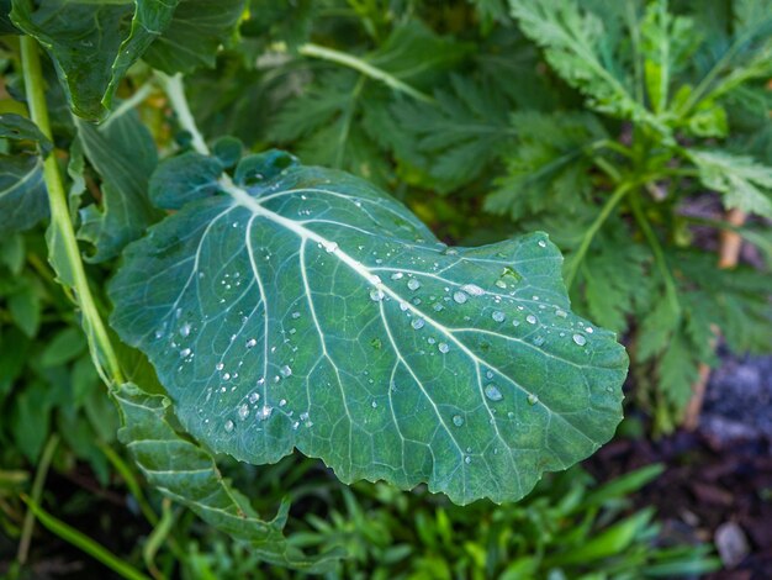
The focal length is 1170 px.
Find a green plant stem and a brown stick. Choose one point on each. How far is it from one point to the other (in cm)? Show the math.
Green plant stem: pixel (63, 216), depth ≈ 44.3 cm
Brown stick: pixel (725, 263), depth ≈ 87.2 cm
Difference in the image plane ≈ 37.4 cm
Depth difference = 87.2 − 44.3 = 42.9 cm
Total distance = √(difference in the image plane² + depth difference²) = √(37.4² + 42.9²) = 56.9 cm
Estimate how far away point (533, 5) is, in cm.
58.3
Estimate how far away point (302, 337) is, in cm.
41.4
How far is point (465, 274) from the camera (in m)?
0.413
